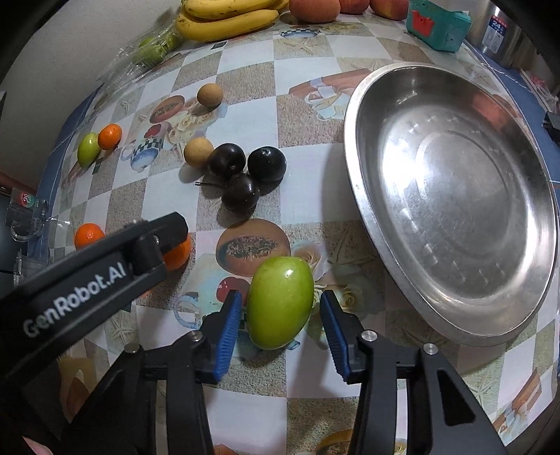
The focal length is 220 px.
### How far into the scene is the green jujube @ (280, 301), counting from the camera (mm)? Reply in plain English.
The green jujube @ (280, 301) is at a depth of 103 mm.

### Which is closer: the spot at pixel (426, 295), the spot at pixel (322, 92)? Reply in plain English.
Of the spot at pixel (426, 295) and the spot at pixel (322, 92), the one in front from the camera's view is the spot at pixel (426, 295).

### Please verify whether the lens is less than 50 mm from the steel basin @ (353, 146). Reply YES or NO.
NO.

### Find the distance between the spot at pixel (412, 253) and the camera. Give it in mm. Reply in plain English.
The estimated depth of the spot at pixel (412, 253) from the camera is 122 mm.

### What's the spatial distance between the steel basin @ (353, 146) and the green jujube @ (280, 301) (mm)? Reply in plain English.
distance from the steel basin @ (353, 146) to the green jujube @ (280, 301) is roughly 95 mm

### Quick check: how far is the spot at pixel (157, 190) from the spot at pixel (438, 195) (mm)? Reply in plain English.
The Euclidean distance from the spot at pixel (157, 190) to the spot at pixel (438, 195) measures 236 mm.

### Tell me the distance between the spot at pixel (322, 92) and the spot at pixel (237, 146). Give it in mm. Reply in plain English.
The distance of the spot at pixel (322, 92) from the spot at pixel (237, 146) is about 95 mm.

